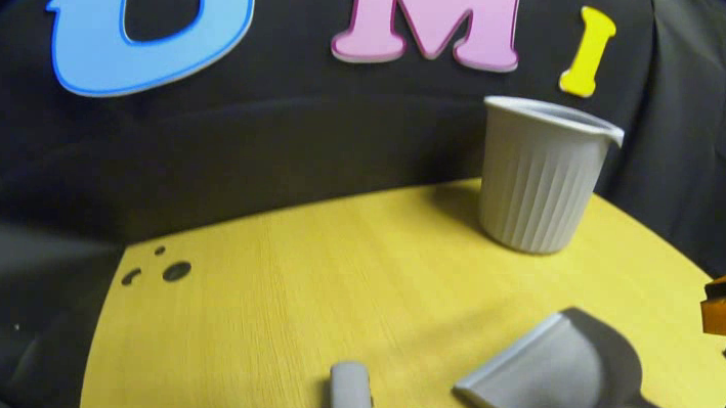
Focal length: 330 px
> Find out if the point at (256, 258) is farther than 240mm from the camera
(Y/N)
Y
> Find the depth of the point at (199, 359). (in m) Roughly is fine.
The point at (199, 359) lies at roughly 0.28m from the camera.
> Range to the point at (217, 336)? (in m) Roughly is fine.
The depth of the point at (217, 336) is 0.31m.
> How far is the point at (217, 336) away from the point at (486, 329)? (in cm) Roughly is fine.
Taking depth into account, the point at (217, 336) and the point at (486, 329) are 30cm apart.
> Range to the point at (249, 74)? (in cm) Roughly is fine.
The estimated depth of the point at (249, 74) from the camera is 39cm.
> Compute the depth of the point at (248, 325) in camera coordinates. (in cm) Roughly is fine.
The point at (248, 325) has a depth from the camera of 33cm.
